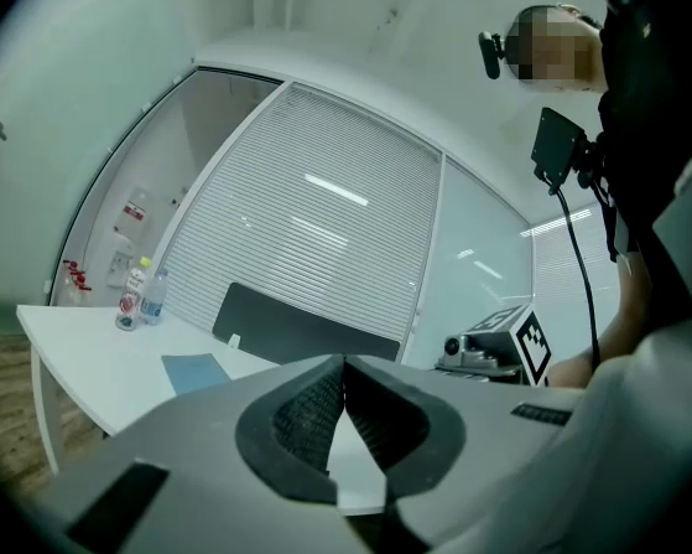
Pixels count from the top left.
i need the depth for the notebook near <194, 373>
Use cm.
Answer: The depth is 36.1 centimeters.
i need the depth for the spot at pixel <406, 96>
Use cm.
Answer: The depth is 117.9 centimeters.
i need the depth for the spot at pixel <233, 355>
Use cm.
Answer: The depth is 60.4 centimeters.
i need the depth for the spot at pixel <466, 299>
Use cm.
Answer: The depth is 105.4 centimeters.
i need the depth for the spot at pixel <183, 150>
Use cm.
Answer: The depth is 139.4 centimeters.
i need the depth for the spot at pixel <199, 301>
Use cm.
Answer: The depth is 68.7 centimeters.
